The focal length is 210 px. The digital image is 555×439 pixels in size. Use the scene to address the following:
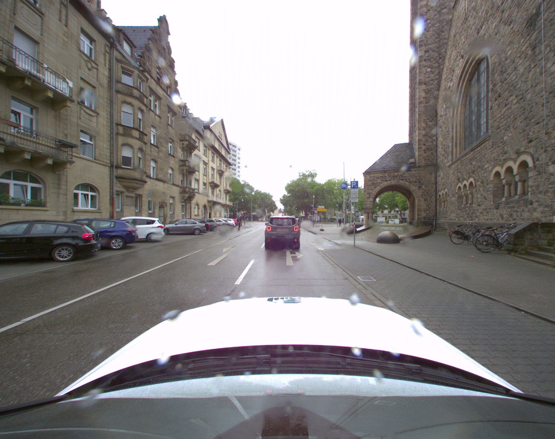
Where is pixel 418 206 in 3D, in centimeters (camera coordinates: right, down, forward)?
(1472, -119, 2225)

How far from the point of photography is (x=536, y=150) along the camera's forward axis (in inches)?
319

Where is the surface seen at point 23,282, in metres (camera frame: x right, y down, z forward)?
(-6.62, 1.61, 5.32)

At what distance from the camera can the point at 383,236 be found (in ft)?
41.0

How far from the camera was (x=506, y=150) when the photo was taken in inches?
395

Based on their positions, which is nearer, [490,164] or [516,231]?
[516,231]

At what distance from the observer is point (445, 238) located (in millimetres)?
13626

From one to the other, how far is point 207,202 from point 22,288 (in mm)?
35666

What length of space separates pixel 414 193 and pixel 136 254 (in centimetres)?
2527

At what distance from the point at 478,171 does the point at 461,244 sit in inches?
211

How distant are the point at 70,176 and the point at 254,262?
50.0ft

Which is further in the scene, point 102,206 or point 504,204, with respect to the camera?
point 102,206

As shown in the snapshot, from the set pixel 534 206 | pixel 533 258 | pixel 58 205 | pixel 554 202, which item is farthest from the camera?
pixel 58 205

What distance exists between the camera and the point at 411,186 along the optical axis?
22.5m

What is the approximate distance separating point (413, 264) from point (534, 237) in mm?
4744

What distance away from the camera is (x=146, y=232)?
42.2ft

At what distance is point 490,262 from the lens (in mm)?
6610

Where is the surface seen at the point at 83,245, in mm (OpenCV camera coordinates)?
(-7349, 1007, 7711)

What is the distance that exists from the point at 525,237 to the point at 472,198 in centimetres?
836

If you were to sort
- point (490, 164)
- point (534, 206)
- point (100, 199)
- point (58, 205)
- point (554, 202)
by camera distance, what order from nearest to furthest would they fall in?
point (554, 202)
point (534, 206)
point (490, 164)
point (58, 205)
point (100, 199)

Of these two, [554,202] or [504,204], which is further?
[504,204]

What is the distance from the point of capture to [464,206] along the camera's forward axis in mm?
15077

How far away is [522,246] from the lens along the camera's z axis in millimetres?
7344
